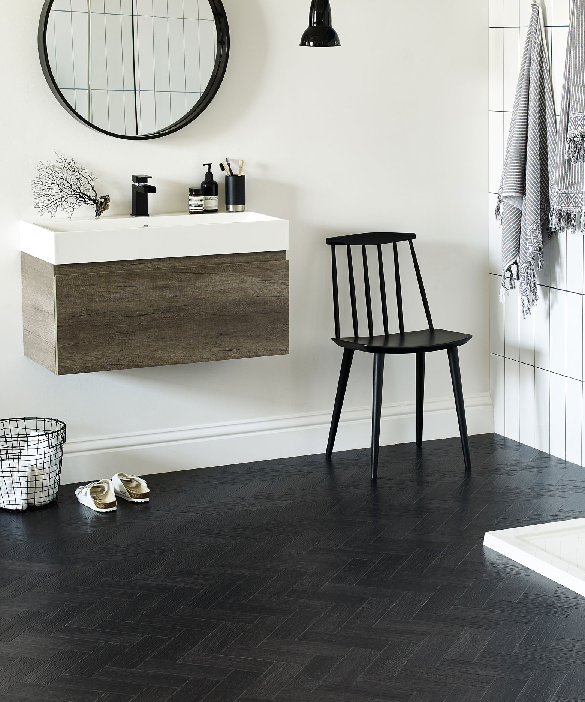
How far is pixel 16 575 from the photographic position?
3.39 m

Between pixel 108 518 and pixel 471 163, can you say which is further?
pixel 471 163

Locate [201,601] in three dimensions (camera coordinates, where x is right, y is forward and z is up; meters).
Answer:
(-0.27, 3.17, -0.75)

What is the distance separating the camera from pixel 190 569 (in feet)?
11.2

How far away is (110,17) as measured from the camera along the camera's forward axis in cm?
415

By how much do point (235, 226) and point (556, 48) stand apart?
1533mm

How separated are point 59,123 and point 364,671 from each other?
2.52 m

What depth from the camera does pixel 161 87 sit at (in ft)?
14.0

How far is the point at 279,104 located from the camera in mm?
4511

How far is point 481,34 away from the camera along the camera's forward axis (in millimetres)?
4794

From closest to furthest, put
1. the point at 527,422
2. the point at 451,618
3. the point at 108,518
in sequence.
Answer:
1. the point at 451,618
2. the point at 108,518
3. the point at 527,422

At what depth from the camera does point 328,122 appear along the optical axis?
460cm

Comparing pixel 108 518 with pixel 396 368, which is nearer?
pixel 108 518

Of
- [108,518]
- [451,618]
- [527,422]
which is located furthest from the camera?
[527,422]

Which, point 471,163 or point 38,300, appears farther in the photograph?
point 471,163

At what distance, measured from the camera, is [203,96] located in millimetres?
4330

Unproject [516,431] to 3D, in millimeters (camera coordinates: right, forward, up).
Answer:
(1043, 4897, -374)

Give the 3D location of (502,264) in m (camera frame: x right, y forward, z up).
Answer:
(0.92, 4.61, 0.38)

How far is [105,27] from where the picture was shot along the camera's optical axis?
415cm

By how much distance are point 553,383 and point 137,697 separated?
8.55ft

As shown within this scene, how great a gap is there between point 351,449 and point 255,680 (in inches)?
86.4

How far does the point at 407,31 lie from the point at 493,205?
0.88 metres

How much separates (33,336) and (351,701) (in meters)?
2.13
